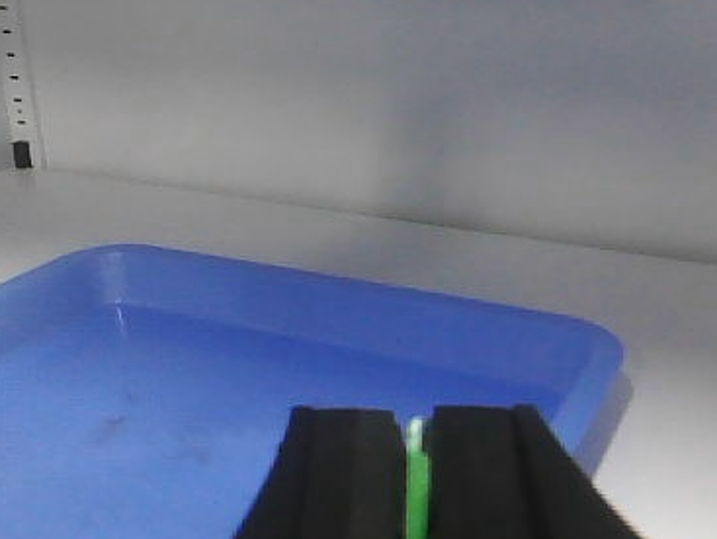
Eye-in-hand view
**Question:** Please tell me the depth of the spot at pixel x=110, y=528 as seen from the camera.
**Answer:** 38 cm from the camera.

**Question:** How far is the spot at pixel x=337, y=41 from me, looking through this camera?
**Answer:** The depth is 68 cm.

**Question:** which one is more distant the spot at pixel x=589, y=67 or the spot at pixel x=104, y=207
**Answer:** The spot at pixel x=104, y=207, by depth.

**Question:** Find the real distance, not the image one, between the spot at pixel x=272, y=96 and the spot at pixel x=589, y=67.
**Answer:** Roughly 24 cm.

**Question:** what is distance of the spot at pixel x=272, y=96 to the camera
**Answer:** The depth is 73 cm.

